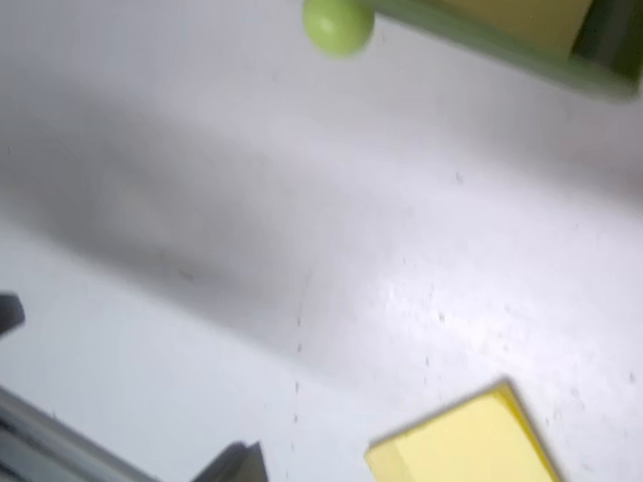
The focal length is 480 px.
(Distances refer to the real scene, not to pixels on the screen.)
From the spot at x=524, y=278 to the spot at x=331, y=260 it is 86 millimetres.
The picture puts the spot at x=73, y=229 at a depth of 305 millimetres.
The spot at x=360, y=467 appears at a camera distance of 236 millimetres.
